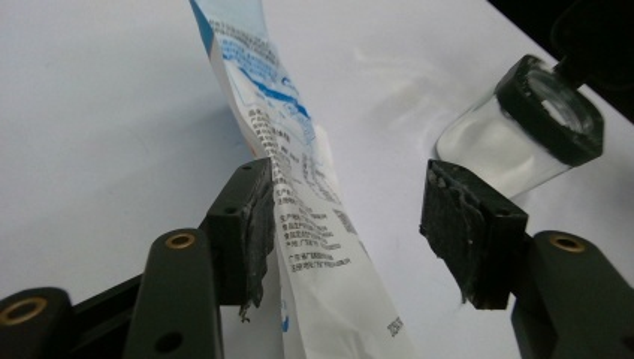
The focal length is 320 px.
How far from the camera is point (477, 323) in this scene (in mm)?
198

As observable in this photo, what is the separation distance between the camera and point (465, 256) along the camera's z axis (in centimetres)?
8.3

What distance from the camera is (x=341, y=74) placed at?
273 mm

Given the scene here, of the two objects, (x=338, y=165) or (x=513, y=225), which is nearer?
(x=513, y=225)

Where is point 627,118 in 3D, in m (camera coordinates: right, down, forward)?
(0.482, -0.093, 0.497)

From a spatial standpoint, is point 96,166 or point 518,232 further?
point 96,166

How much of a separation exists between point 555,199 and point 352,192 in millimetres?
224

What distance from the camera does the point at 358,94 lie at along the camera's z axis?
0.27 meters

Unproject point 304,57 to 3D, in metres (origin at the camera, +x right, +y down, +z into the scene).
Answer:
(-0.009, -0.100, 0.266)

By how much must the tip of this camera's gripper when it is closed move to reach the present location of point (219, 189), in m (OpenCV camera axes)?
(-0.063, -0.001, 0.065)

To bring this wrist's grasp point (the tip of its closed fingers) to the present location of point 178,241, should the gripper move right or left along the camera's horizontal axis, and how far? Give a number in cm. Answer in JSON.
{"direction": "left", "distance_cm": 4.1}

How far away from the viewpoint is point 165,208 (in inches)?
6.33

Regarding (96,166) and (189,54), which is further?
(189,54)

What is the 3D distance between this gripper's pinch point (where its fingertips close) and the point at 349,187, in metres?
0.10

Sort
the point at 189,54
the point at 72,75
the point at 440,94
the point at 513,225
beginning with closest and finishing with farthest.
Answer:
the point at 513,225 < the point at 72,75 < the point at 189,54 < the point at 440,94

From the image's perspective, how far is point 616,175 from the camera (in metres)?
0.38

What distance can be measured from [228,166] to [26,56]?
4.84 inches

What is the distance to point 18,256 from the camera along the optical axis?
5.07 inches

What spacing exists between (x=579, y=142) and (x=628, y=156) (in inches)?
13.52

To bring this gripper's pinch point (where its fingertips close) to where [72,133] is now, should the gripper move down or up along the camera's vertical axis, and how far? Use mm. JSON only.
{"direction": "up", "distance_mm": 29}

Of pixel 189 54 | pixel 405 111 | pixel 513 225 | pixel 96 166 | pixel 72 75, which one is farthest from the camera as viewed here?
pixel 405 111

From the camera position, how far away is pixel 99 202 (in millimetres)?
150

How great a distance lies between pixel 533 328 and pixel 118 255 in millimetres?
152

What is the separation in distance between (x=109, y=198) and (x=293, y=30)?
0.20 metres

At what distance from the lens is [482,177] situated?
0.24 metres

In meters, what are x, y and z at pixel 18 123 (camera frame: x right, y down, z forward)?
(-0.143, -0.027, 0.155)

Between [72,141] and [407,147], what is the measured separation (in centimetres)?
21.8
